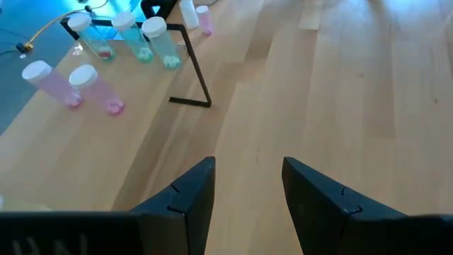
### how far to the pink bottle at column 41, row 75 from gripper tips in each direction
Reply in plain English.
0.215 meters to the left, 0.027 meters up and 0.155 meters forward, relative to the hand.

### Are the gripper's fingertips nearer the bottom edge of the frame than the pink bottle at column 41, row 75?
Yes.

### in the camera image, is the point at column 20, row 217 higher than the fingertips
No.

